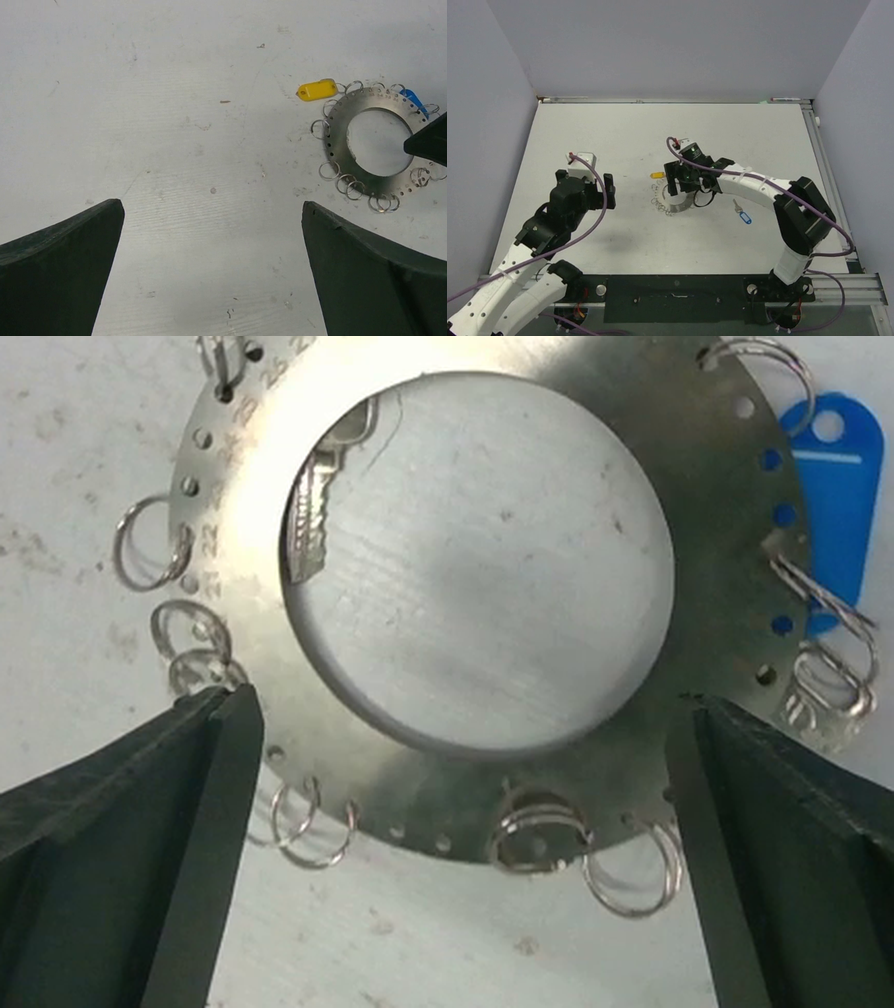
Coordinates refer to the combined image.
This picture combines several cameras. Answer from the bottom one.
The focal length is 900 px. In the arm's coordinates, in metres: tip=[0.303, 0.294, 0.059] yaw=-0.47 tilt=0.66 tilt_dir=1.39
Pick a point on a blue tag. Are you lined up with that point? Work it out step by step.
Blue tag: pixel (833, 484)
Spot straight below the gripper: (515, 619)
Offset right in the picture: about 0.063 m
Offset up in the picture: about 0.032 m
Picture right, in the arm's axes = (cos(yaw), sin(yaw)) = (cos(-0.47), sin(-0.47)) = (0.892, -0.453)
Picture up, in the arm's axes = (-sin(yaw), cos(yaw)) = (0.453, 0.892)
Move = offset right * picture right + offset up * picture up = 0.063 * (0.892, -0.453) + 0.032 * (0.453, 0.892) = (0.071, 0.000) m
New position = tip + move = (0.303, 0.294) + (0.071, 0.000) = (0.374, 0.294) m
Length of the move = sqrt(0.071^2 + 0.000^2) = 0.071 m
Lined up (within 0.02 m)? 0.071 >= 0.02, so no
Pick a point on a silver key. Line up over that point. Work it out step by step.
Silver key: pixel (316, 505)
Spot straight below the gripper: (515, 619)
Offset right in the picture: about -0.046 m
Offset up in the picture: about 0.025 m
Picture right, in the arm's axes = (cos(yaw), sin(yaw)) = (cos(-0.47), sin(-0.47)) = (0.892, -0.453)
Picture up, in the arm's axes = (-sin(yaw), cos(yaw)) = (0.453, 0.892)
Move = offset right * picture right + offset up * picture up = -0.046 * (0.892, -0.453) + 0.025 * (0.453, 0.892) = (-0.030, 0.043) m
New position = tip + move = (0.303, 0.294) + (-0.030, 0.043) = (0.273, 0.337) m
Length of the move = sqrt((-0.030)^2 + 0.043^2) = 0.052 m
Lined up already (within 0.02 m)? 0.052 >= 0.02, so no
